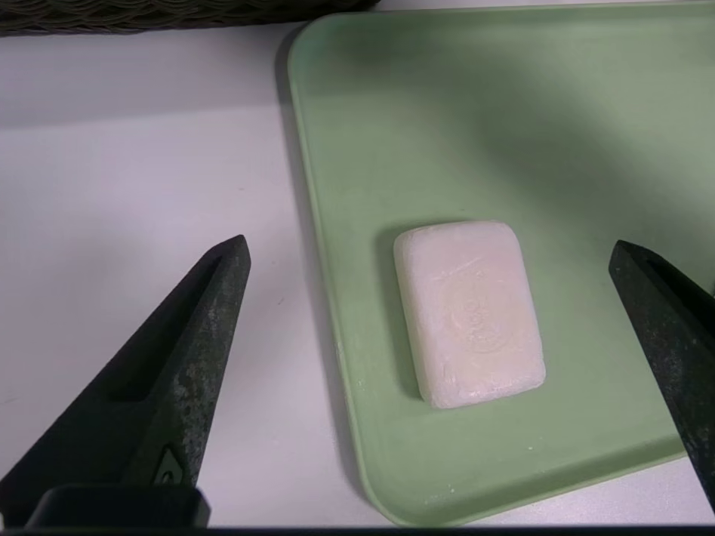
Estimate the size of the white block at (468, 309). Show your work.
Real span ≈ 8.4 cm
Edge pixels: (452, 223), (486, 400)
Span in the image = √((486 - 452)² + (400 - 223)²) = 180 px
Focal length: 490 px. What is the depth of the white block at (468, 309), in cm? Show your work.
Depth = focal length · real span / span in the image = 490 · 8.4 / 180 = 22.9 cm
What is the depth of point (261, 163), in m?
0.254
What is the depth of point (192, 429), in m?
0.087
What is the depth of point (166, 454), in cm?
7.5
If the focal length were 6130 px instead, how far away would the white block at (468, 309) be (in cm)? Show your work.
Depth = focal length · real span / span in the image = 6130 · 8.4 / 180 = 286.1 cm
